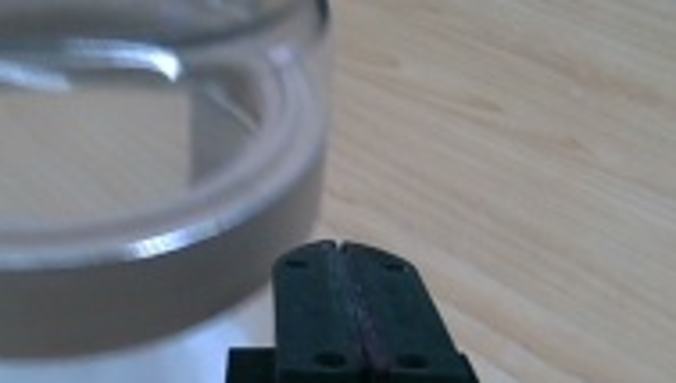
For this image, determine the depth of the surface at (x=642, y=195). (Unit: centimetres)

Estimated at 28.2 cm.

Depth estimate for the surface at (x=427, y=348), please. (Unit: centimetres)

Depth: 8.2 cm.

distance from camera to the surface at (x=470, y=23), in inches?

Depth: 15.2 in.

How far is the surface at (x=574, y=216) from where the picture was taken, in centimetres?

26.6 cm from the camera.

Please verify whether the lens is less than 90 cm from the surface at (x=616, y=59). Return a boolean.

True

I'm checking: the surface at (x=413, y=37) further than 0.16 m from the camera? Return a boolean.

True

